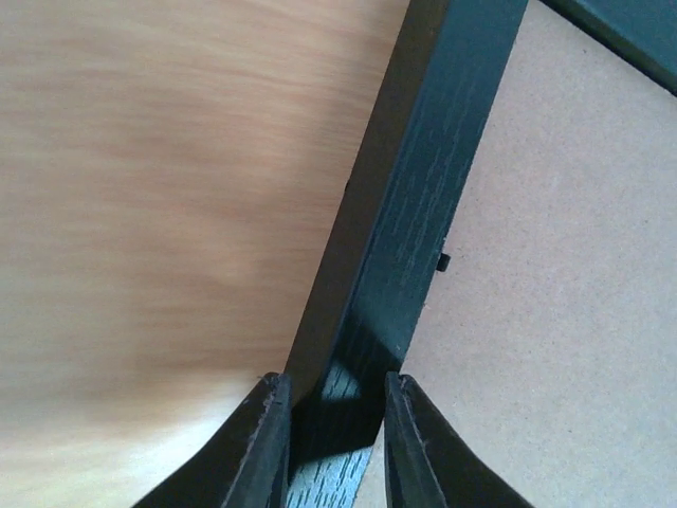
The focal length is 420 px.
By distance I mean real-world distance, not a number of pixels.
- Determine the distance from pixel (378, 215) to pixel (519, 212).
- Somewhere around 5.7 cm.
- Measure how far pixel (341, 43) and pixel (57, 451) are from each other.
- Around 12.0 cm, point to point.
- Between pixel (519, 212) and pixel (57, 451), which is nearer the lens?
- Pixel (57, 451), I think.
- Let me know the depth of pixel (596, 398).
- The camera is 14.4 cm from pixel (596, 398).
